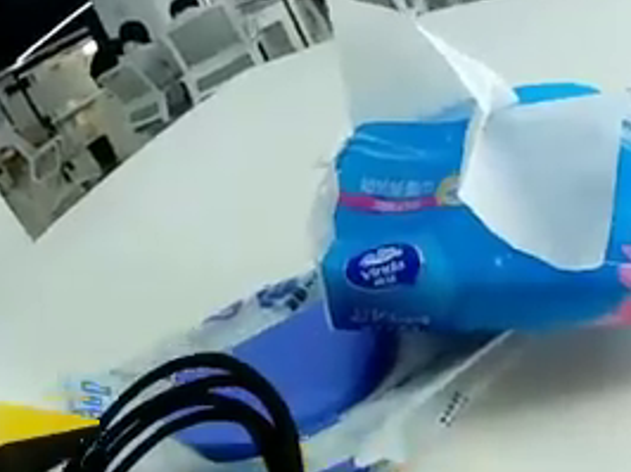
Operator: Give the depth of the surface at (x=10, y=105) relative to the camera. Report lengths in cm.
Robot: Approximately 439.7 cm.
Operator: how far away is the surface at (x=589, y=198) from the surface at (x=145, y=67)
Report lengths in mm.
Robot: ~3199 mm
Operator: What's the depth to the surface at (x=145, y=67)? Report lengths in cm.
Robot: The surface at (x=145, y=67) sits about 293.1 cm away.
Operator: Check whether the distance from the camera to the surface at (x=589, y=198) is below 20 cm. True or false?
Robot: True.
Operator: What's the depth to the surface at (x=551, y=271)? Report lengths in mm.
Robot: The camera is 142 mm from the surface at (x=551, y=271).
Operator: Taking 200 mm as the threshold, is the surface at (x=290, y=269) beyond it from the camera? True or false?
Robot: True.
